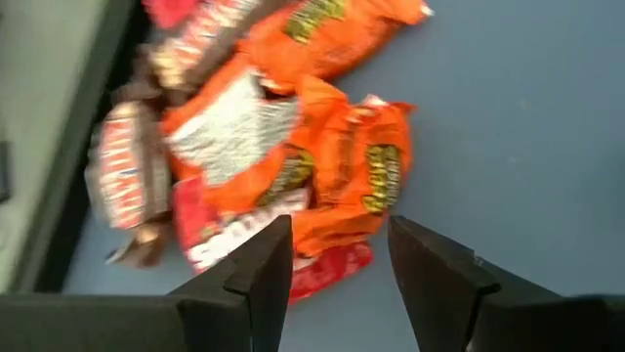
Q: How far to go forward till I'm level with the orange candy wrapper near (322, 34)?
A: About 4.5 centimetres
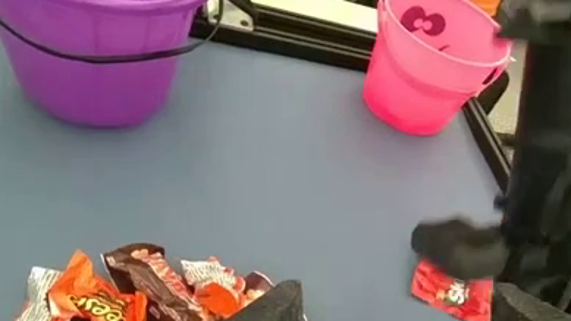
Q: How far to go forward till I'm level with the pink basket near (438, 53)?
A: About 38.6 centimetres
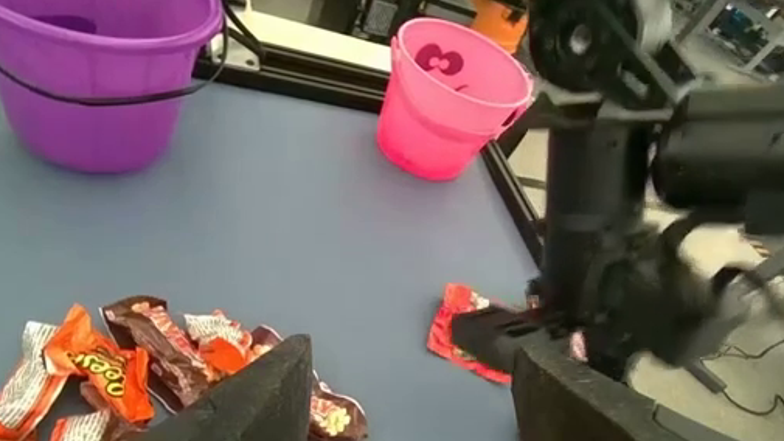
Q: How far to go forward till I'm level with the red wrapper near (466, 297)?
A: About 30.3 centimetres
